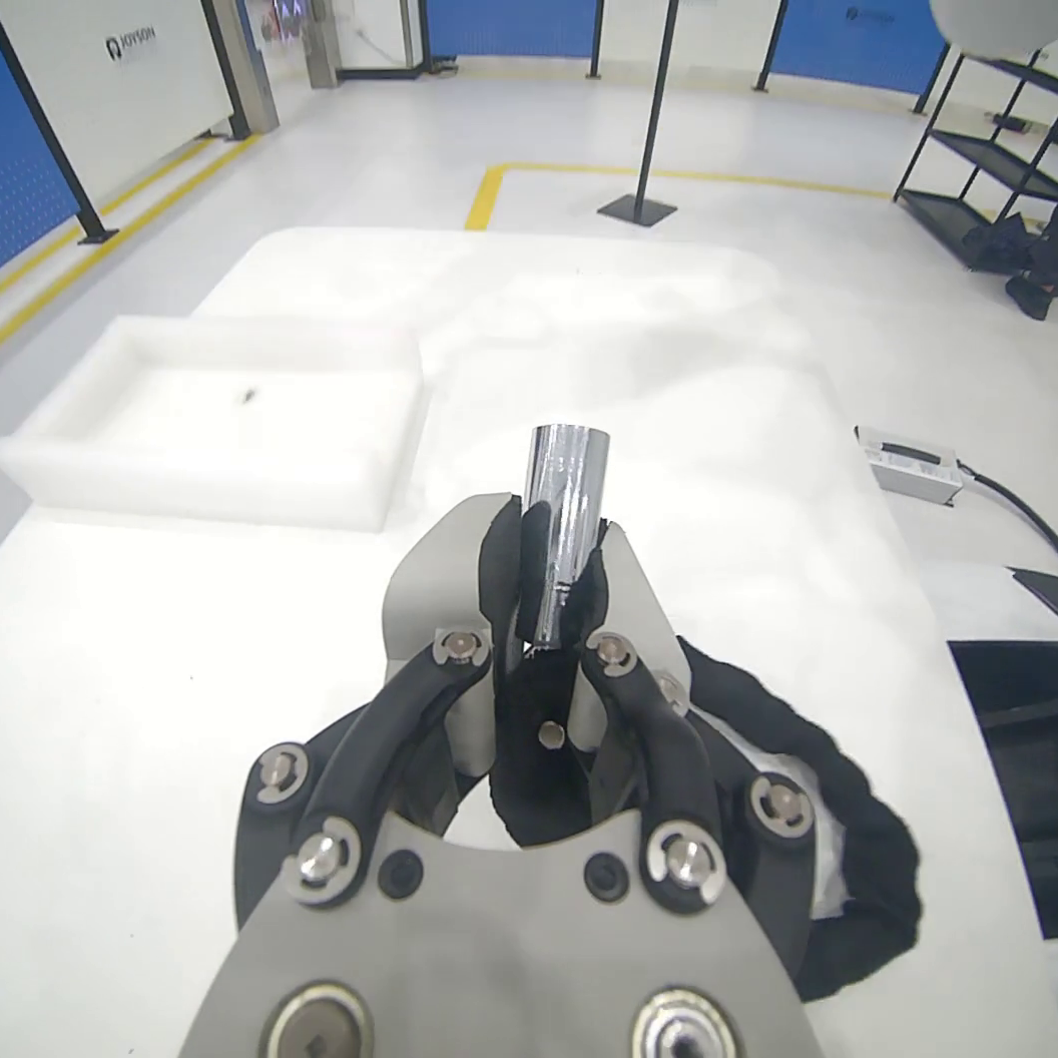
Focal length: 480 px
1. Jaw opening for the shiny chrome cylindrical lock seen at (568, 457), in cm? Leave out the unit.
1.8
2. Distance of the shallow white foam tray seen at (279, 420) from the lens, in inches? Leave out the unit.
13.8
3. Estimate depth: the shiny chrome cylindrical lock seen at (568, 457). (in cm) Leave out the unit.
11.5
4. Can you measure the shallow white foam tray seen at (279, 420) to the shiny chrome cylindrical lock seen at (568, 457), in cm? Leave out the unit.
30.7
